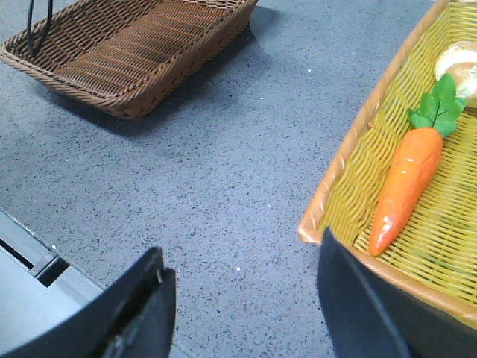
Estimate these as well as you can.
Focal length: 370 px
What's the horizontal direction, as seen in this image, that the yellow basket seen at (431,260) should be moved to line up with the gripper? Left.
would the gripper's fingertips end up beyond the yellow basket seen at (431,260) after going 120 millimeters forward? Nope.
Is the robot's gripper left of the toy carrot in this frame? Yep.
